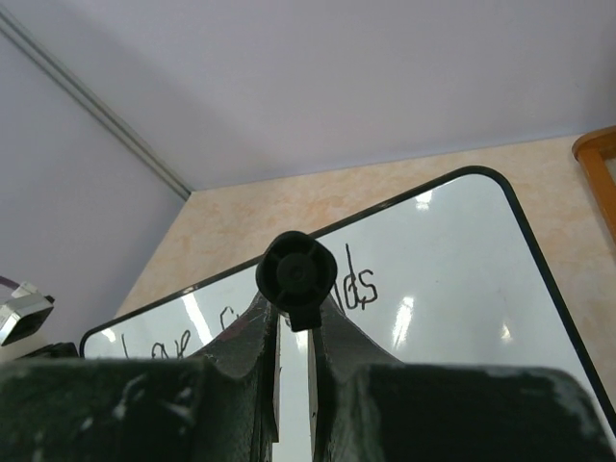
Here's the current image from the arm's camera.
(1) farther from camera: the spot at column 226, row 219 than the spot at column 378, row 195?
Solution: yes
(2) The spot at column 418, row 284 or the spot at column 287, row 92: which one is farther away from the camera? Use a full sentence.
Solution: Between the spot at column 418, row 284 and the spot at column 287, row 92, the more distant from the lens is the spot at column 287, row 92.
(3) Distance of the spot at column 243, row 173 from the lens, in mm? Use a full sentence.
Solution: The spot at column 243, row 173 is at a depth of 855 mm.
